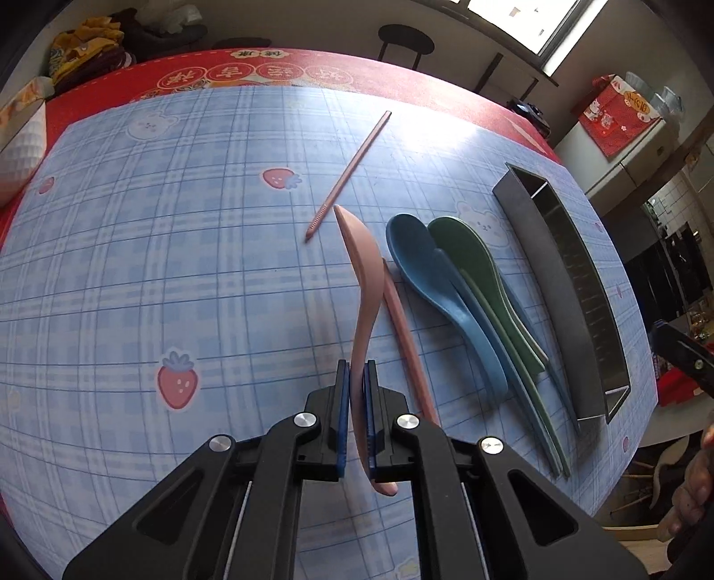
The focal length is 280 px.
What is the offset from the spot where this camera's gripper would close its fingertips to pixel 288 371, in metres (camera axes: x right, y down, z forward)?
(-0.035, 0.005, 0.008)

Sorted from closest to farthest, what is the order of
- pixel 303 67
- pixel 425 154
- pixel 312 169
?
pixel 312 169 < pixel 425 154 < pixel 303 67

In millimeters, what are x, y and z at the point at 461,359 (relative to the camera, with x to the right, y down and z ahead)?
(71, 42, 172)

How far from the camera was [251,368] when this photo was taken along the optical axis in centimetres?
13.3

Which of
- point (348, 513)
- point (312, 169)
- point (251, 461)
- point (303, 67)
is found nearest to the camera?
point (251, 461)

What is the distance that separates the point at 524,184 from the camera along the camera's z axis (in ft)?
0.88

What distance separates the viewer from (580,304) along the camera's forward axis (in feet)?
0.60

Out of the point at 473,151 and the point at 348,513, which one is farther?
the point at 473,151

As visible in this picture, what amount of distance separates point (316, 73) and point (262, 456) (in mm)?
432

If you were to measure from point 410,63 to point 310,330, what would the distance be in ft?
4.27

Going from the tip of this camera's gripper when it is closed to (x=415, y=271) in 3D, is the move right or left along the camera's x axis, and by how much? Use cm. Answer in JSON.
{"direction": "right", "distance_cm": 4.0}

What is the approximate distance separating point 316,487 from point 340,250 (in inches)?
5.68

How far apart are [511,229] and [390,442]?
26.5cm

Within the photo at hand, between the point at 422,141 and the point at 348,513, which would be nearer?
the point at 348,513

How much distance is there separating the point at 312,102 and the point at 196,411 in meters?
0.31

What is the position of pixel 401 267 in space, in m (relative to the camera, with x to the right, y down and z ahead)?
(0.030, -0.018, 0.172)

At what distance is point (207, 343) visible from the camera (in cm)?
13.1

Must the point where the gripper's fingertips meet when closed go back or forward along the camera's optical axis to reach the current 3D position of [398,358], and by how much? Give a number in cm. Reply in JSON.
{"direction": "forward", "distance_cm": 2.9}

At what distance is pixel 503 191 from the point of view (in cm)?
25.8

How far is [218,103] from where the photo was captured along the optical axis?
21.6 cm

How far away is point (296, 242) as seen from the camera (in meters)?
0.17

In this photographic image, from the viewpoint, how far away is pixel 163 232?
0.480 feet

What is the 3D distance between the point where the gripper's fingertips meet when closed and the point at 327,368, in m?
0.02

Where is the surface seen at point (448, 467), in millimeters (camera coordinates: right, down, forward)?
(24, 44, 58)

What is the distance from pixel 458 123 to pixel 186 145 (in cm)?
37.0

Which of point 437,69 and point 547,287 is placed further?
point 437,69

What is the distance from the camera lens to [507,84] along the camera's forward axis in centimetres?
101.9
